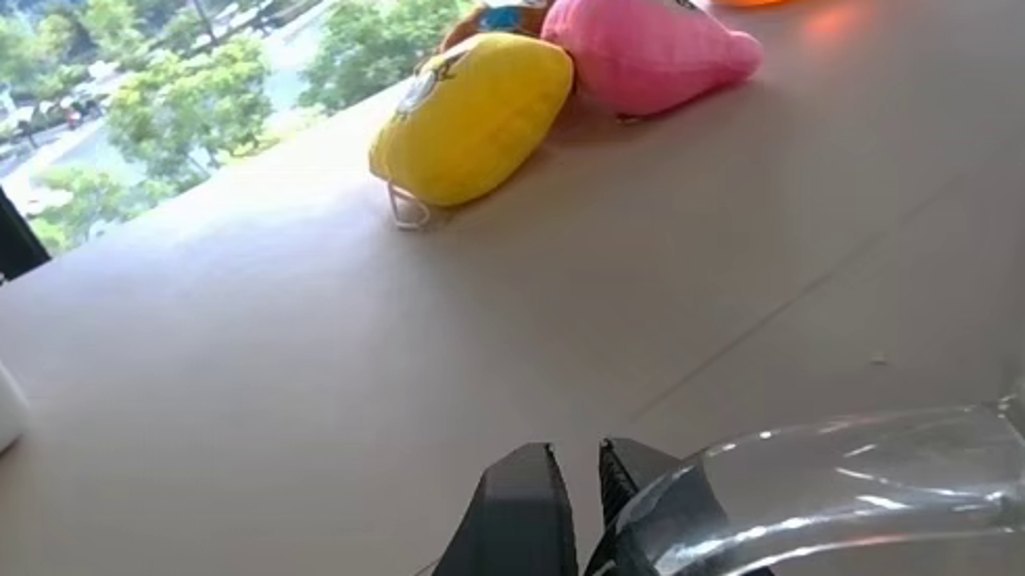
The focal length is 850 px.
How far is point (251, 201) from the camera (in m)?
0.47
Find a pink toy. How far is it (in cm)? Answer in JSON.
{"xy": [648, 53], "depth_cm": 36.7}
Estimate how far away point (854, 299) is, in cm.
23.2
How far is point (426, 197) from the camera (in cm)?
36.1
